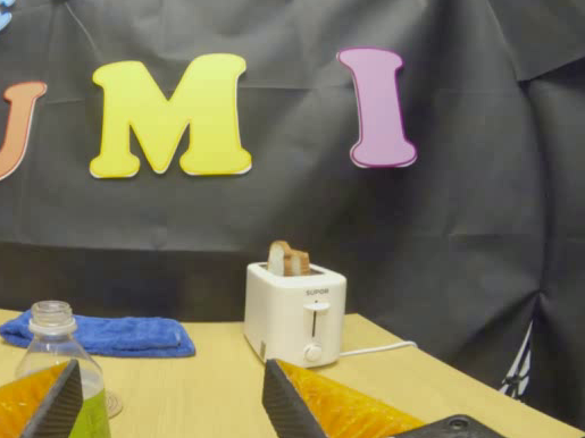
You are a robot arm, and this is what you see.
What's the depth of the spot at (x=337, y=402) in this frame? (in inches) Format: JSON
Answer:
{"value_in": 4.5}
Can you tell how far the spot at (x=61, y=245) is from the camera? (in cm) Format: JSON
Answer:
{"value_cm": 66.0}
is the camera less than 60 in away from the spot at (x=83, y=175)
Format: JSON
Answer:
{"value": true}
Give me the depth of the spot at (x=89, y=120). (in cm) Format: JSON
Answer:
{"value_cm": 69.7}
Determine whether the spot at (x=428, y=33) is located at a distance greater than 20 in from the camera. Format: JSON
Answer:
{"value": true}
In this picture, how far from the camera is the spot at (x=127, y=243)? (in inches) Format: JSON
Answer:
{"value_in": 27.0}
